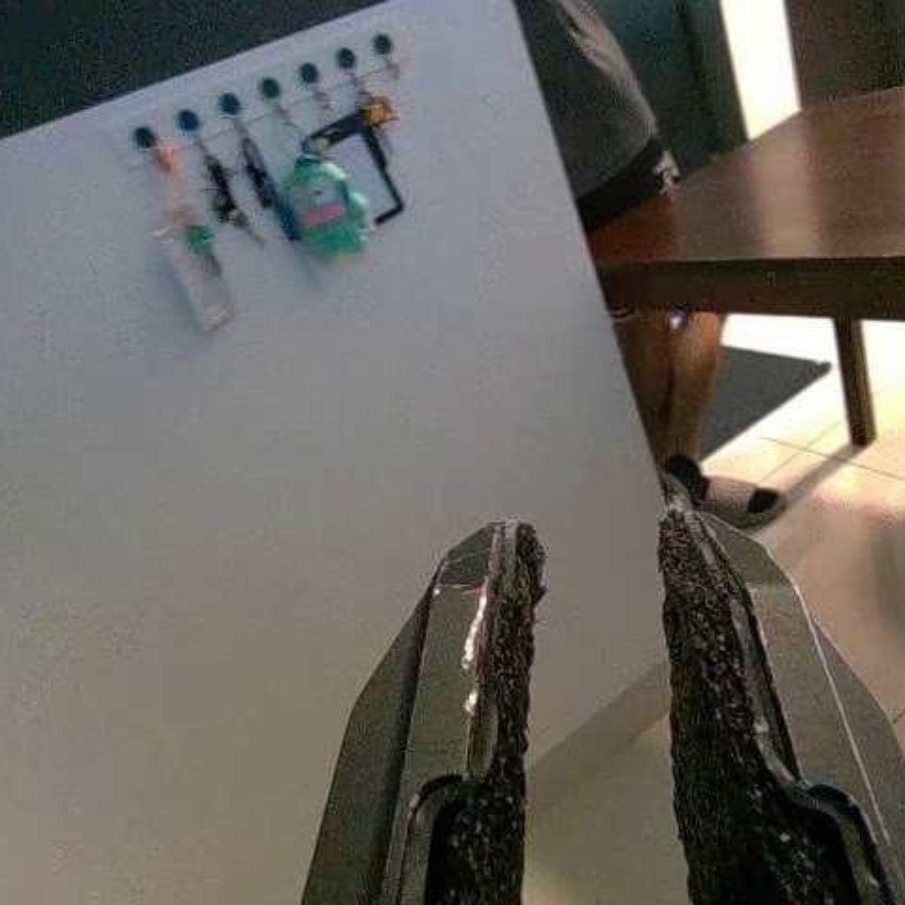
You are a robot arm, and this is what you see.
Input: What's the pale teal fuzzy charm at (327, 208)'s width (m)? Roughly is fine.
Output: Close to 0.07 m.
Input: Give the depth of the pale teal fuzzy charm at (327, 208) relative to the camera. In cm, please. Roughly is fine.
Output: It's about 71 cm away.
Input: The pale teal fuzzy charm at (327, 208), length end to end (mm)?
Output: Maybe 95 mm.
